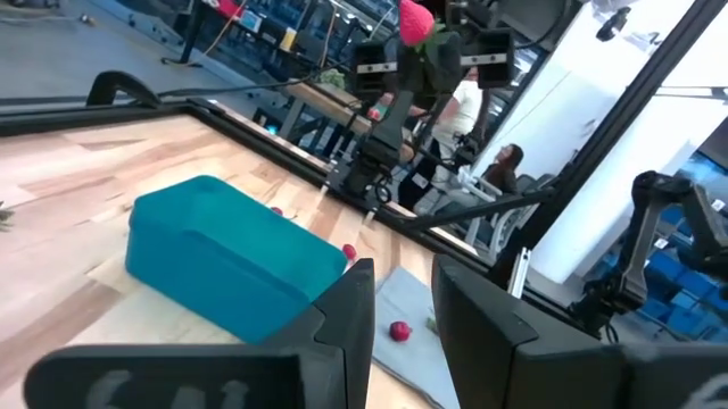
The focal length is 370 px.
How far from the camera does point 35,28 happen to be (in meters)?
2.810

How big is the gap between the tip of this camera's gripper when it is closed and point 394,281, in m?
0.462

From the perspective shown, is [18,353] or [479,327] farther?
[18,353]

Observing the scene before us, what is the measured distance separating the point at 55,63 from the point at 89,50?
0.601 metres

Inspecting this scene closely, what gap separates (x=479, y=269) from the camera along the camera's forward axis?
0.797 m

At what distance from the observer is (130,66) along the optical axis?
10.499 feet

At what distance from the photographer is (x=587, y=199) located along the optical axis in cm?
407.2

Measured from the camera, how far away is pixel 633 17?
152.62 inches

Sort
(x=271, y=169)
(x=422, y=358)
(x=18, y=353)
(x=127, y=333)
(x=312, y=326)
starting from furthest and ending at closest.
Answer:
(x=271, y=169)
(x=422, y=358)
(x=127, y=333)
(x=18, y=353)
(x=312, y=326)

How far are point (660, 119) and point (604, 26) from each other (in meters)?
1.165

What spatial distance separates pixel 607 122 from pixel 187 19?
14.421 ft

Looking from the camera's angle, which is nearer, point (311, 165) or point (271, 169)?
point (271, 169)

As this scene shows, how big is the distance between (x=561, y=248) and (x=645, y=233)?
3.917 m

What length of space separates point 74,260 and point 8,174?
5.08 inches

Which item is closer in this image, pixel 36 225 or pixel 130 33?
pixel 36 225

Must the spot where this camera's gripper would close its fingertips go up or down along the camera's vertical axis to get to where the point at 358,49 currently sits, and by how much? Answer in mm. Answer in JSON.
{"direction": "up", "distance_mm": 210}

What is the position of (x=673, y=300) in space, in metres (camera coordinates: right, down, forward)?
(3.635, 1.099, 4.323)

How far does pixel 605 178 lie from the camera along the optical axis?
156.00 inches

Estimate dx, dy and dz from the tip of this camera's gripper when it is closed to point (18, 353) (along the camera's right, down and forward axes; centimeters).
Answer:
(-22.4, 7.0, 11.4)

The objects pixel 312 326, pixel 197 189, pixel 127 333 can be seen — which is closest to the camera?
pixel 312 326

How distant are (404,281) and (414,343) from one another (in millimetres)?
139

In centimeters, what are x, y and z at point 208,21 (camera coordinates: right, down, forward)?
(-162.2, -190.9, 371.9)

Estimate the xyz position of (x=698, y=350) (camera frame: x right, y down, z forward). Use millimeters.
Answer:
(31, 14, 35)

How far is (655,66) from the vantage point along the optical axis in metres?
0.651

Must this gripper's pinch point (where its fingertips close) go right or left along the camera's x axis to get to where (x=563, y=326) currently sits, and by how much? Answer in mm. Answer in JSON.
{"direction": "right", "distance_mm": 24}

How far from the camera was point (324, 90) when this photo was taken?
6.997 feet

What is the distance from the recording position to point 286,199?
624mm
